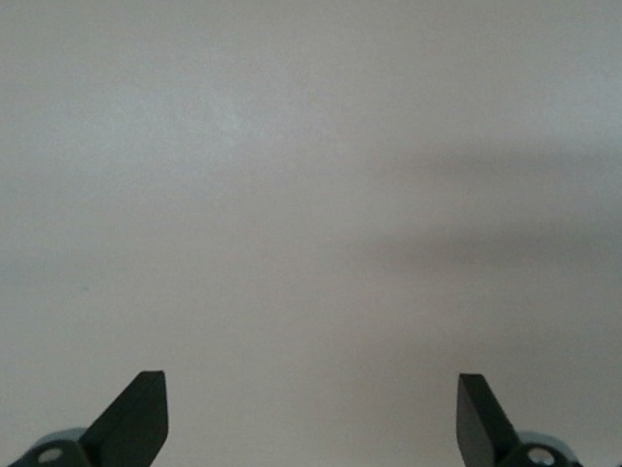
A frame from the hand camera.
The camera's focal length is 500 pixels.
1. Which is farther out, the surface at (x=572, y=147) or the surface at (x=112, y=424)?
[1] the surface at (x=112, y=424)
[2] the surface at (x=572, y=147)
2
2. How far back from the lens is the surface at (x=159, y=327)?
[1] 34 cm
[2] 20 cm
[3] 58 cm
3
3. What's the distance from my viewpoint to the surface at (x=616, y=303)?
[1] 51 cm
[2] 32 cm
1
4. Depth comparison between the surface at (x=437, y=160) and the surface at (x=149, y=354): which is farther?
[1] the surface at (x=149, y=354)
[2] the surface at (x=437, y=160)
1
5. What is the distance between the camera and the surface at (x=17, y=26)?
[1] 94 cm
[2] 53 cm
2
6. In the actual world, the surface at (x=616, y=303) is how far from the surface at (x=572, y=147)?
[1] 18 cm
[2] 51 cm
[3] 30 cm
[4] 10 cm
1
